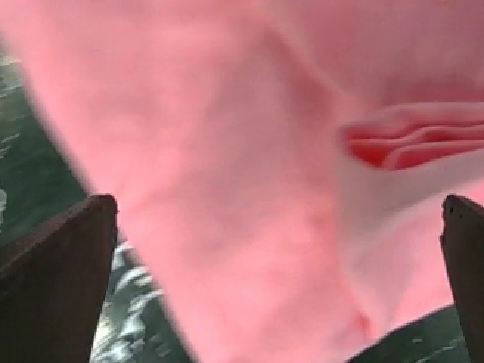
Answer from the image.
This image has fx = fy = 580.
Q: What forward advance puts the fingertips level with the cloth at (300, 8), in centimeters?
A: Depth-wise, along the approach, the cloth at (300, 8) lies in front of the fingers by 7 centimeters.
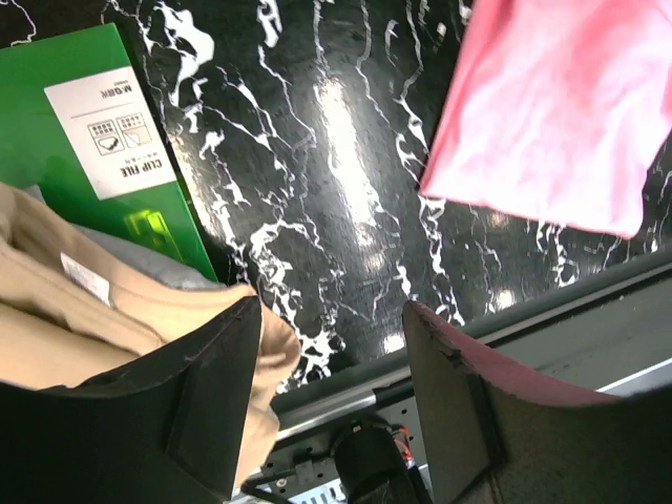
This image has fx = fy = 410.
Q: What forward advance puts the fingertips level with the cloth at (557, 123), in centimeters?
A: Depth-wise, along the approach, the cloth at (557, 123) lies in front of the fingers by 21 centimeters.
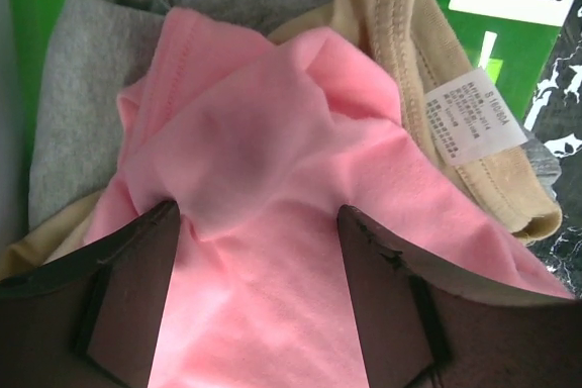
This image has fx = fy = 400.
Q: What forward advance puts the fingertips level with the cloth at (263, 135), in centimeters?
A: Depth-wise, along the approach, the cloth at (263, 135) lies in front of the fingers by 1 centimeter.
